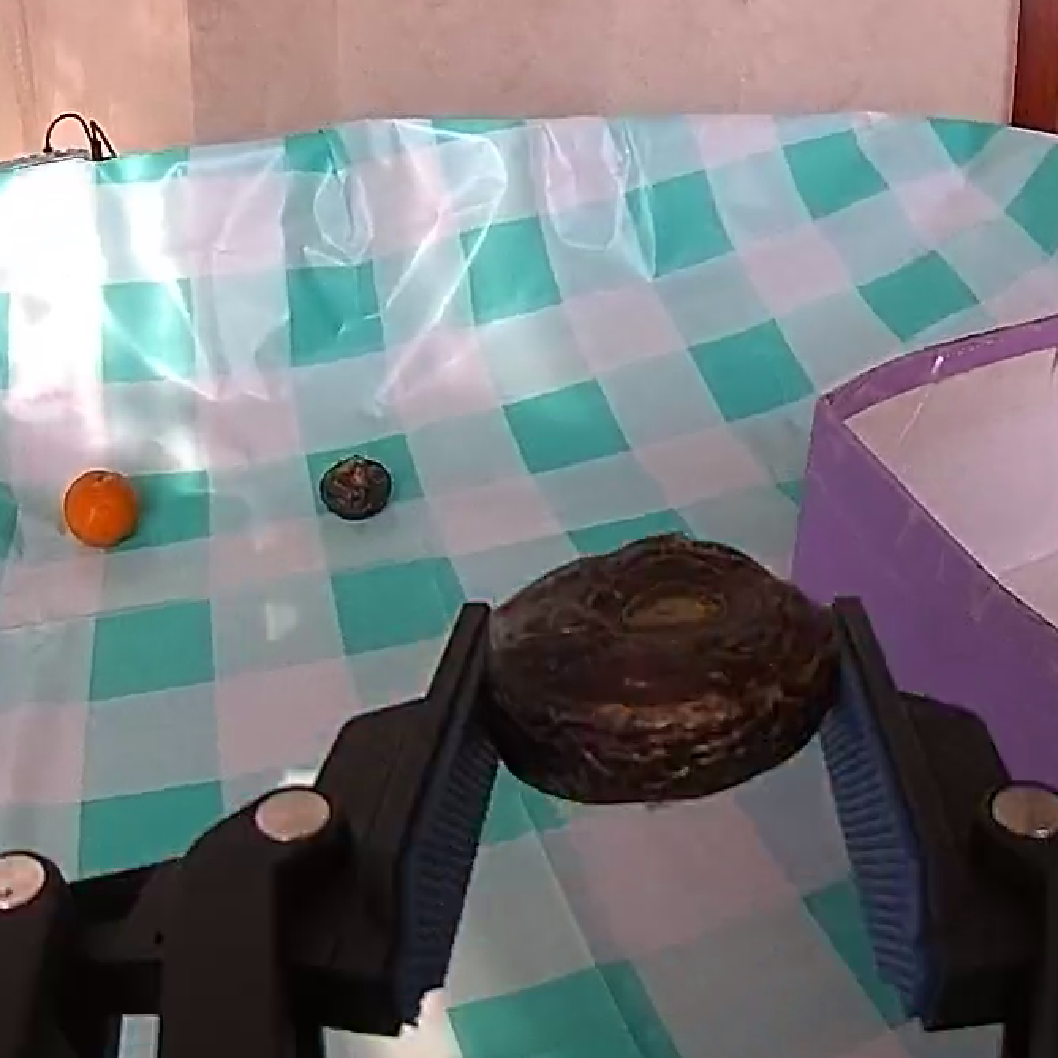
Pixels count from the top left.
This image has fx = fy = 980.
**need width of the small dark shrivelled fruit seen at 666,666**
3.8 centimetres

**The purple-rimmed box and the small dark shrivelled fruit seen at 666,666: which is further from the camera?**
the purple-rimmed box

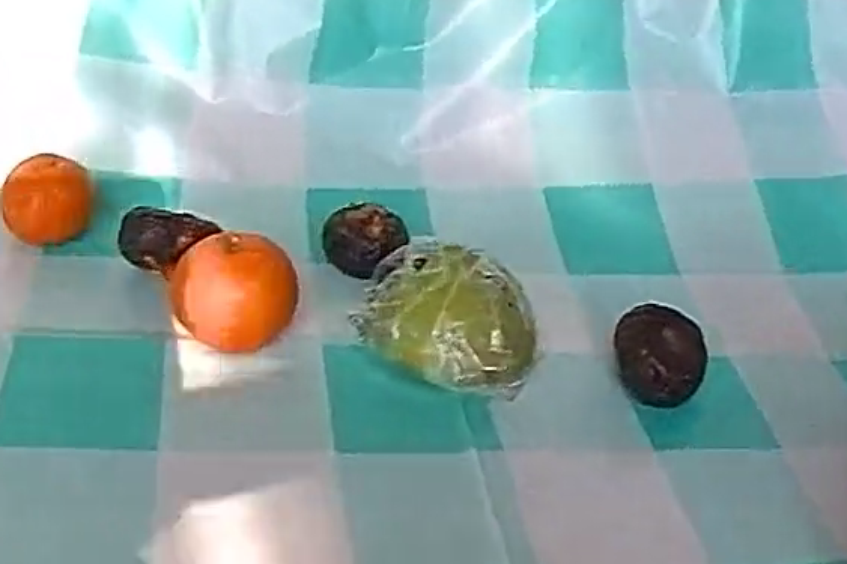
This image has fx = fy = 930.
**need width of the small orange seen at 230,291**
4.4 centimetres

